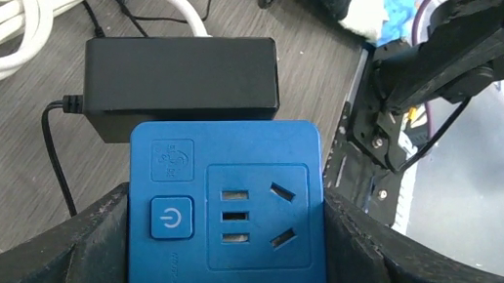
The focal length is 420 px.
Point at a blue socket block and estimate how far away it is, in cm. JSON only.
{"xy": [225, 181], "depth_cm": 12.6}
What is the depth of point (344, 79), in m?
0.46
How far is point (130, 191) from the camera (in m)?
0.13
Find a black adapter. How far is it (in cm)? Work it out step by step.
Position in the image: (158, 79)
Edges: (84, 89), (277, 89)
Size in pixels = 277 - 84 = 193 px
Actual size: about 6.8 cm
Depth = focal length * actual size / size in pixels = 420 * 6.8 / 193 = 14.8 cm
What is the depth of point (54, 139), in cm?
26.1
